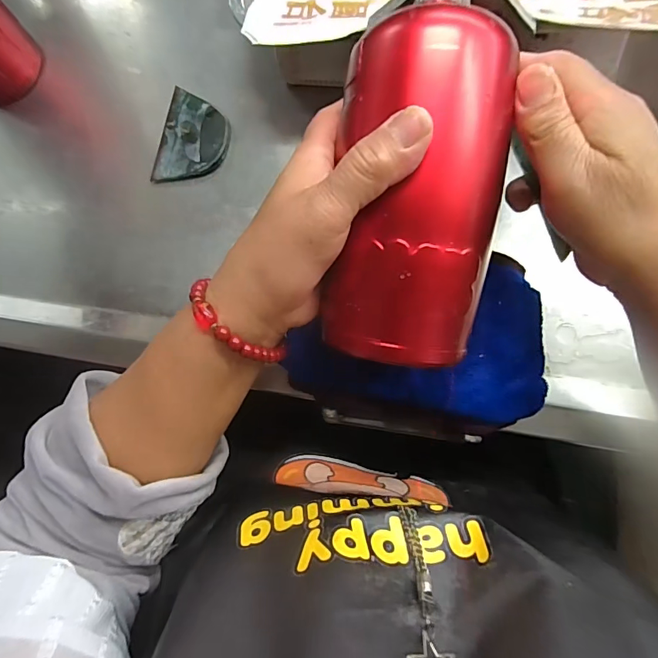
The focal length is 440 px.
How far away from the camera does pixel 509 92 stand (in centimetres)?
20.8

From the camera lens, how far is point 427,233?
0.208m

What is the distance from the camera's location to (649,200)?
189 mm

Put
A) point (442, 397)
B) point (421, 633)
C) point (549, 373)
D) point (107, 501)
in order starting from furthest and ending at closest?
1. point (549, 373)
2. point (442, 397)
3. point (107, 501)
4. point (421, 633)

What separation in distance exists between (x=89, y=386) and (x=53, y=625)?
4.66 inches

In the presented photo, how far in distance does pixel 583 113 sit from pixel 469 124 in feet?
0.160

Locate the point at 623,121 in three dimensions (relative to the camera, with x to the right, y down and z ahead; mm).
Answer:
(126, -90, 194)

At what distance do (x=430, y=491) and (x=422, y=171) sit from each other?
0.237 meters

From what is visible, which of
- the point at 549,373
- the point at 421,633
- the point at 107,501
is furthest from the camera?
the point at 549,373

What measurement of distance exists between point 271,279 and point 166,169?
0.743 ft

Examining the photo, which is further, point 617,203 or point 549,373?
point 549,373

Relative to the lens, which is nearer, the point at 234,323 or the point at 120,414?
the point at 234,323

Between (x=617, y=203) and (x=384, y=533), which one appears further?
(x=384, y=533)

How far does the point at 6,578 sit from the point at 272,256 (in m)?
0.210

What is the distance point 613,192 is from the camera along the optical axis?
191 mm

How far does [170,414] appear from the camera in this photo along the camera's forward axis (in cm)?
22.8

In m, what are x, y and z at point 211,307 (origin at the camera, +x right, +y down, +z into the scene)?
(-0.057, -0.011, 0.205)

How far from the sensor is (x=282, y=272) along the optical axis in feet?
0.649

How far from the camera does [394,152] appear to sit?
0.594 ft

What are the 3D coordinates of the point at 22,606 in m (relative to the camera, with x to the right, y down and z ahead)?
(-0.147, 0.132, 0.204)

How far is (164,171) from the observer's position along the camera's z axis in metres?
0.361

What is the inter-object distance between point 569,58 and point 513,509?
263 mm

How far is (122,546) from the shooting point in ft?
0.776
